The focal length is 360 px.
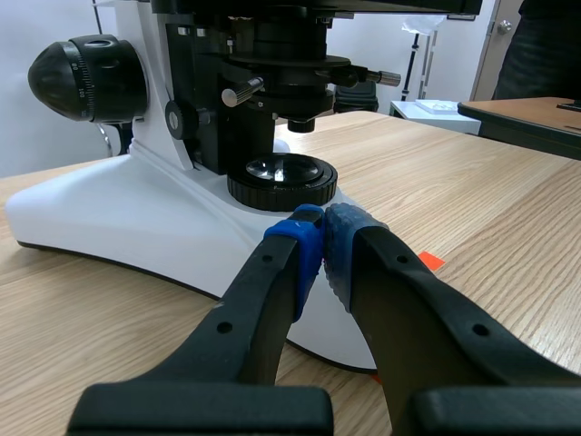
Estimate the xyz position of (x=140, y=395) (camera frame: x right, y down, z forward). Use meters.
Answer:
(-0.022, 0.025, 0.051)

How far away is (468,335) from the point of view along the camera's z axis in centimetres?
7.3

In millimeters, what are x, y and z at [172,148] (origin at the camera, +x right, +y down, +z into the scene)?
(-79, -50, 235)

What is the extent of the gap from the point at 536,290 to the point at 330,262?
0.204 m

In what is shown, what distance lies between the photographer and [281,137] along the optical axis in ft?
1.879

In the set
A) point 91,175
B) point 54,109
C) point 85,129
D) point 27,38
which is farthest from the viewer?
point 85,129

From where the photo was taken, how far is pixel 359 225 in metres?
0.125

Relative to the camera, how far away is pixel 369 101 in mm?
2158

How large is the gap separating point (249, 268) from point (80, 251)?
0.196 meters

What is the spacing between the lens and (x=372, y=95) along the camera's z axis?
85.28 inches

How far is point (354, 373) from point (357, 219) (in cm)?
10.1

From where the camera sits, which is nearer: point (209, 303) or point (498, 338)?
point (498, 338)

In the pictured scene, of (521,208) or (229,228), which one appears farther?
(521,208)

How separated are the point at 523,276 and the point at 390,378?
0.740ft

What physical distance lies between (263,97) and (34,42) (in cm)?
120.1

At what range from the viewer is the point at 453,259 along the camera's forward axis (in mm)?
290

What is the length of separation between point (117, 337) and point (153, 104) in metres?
0.147

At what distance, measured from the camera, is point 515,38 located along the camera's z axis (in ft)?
3.832

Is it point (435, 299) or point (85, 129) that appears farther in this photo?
point (85, 129)

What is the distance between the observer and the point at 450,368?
0.075 meters

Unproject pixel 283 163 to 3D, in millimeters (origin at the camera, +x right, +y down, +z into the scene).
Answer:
(-6, -36, 209)

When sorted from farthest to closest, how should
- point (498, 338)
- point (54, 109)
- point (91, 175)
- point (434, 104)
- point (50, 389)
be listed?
point (434, 104) > point (91, 175) > point (54, 109) > point (50, 389) > point (498, 338)

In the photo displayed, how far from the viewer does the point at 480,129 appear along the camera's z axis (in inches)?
34.80
